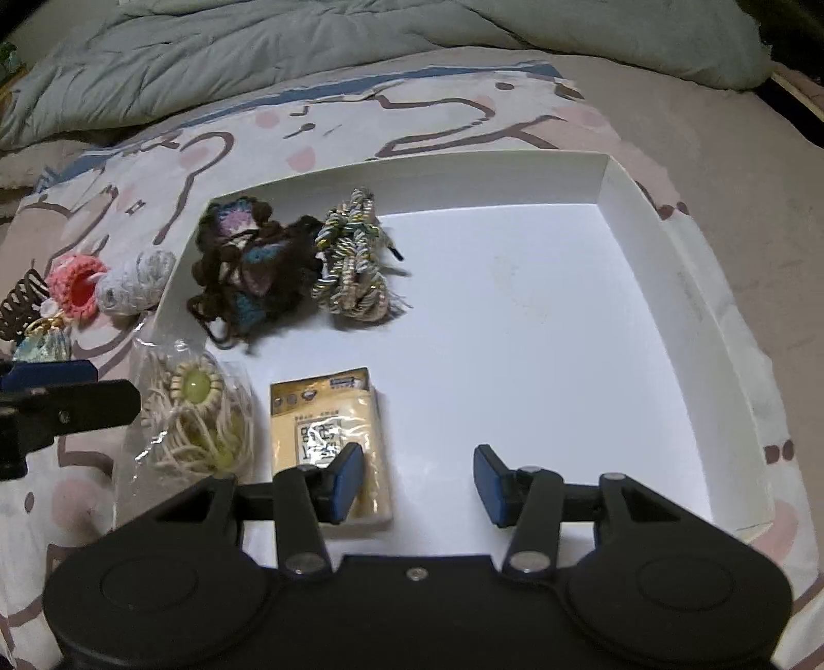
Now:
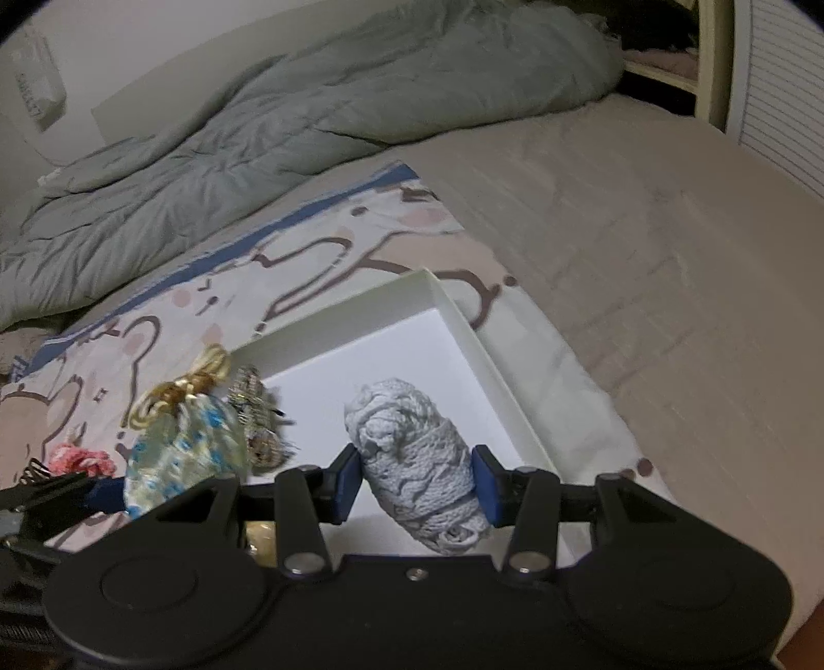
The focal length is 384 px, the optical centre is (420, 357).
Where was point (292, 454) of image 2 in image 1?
[401, 312]
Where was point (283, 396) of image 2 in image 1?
[395, 240]
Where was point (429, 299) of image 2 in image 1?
[594, 191]
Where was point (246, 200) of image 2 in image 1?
[361, 48]
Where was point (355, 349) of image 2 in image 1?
[498, 214]
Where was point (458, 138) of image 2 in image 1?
[604, 65]
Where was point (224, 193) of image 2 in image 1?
[338, 36]
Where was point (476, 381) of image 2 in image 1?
[640, 296]
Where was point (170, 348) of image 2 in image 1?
[241, 166]
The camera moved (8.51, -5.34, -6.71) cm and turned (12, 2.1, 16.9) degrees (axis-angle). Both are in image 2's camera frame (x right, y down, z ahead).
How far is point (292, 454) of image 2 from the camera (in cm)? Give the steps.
Same point in image 1: (401, 312)
Lens distortion: too large to triangulate
Estimated depth ≈ 30.1 cm
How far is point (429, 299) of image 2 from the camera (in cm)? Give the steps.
Same point in image 1: (594, 191)
Lens distortion: too large to triangulate
Estimated depth ≈ 36.2 cm
